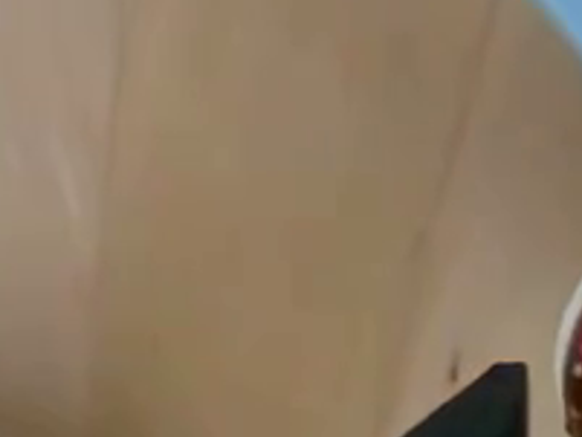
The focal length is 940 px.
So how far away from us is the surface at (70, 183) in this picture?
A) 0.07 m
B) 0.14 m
B
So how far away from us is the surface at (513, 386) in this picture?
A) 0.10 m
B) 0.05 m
A
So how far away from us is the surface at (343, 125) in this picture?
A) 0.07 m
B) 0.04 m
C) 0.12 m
C
